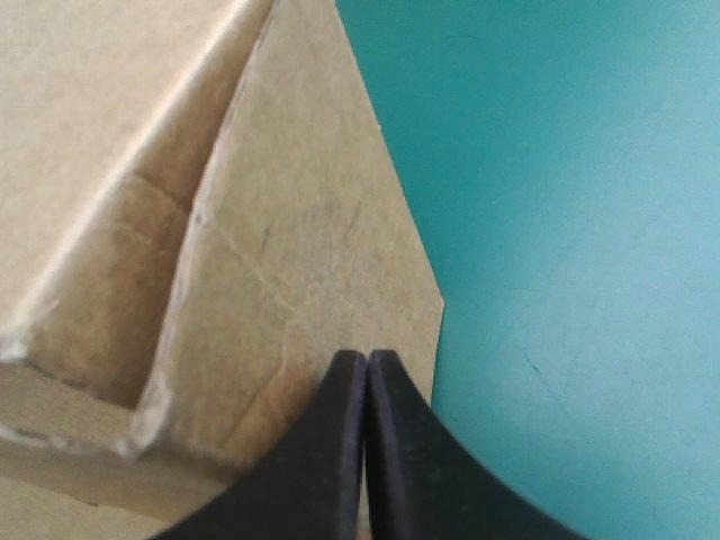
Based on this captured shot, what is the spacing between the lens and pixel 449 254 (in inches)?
10.51

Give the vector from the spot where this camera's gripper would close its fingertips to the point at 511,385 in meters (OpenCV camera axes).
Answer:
(0.063, 0.028, 0.115)

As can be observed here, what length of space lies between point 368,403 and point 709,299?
18.3cm

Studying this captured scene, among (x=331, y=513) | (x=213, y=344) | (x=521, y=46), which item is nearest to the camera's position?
(x=331, y=513)

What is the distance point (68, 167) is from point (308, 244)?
0.166 ft

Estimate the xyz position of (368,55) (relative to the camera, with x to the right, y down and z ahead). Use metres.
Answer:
(0.006, -0.110, 0.327)

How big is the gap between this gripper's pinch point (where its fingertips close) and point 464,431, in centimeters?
13.1

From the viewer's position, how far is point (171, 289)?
0.084 meters

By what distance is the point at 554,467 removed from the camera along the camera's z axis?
0.723 feet

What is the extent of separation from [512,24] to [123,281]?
280mm

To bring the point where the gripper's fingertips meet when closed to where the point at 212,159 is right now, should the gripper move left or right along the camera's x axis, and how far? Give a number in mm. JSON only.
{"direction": "left", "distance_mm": 25}

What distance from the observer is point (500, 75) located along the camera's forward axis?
293 mm

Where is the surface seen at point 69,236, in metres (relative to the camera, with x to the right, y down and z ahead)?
(-0.038, -0.001, 0.074)

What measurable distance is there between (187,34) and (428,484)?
8.0 cm

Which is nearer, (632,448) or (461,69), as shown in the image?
(632,448)

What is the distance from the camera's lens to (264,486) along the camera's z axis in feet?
0.229

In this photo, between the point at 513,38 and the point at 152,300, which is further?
the point at 513,38

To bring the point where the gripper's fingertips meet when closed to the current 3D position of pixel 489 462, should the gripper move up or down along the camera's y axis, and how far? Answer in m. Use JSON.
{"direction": "down", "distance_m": 0.058}

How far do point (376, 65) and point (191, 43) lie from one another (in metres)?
0.243

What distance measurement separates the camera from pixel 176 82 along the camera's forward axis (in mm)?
88

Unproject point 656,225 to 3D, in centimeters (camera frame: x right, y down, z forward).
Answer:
(12.7, -0.8, 24.0)

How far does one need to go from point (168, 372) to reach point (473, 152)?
0.228 meters

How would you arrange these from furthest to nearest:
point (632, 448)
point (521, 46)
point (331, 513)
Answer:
point (521, 46), point (632, 448), point (331, 513)

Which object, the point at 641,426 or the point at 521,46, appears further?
the point at 521,46

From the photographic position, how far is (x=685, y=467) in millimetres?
206

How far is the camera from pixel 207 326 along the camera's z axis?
0.287 ft

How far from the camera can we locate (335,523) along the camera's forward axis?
61 mm
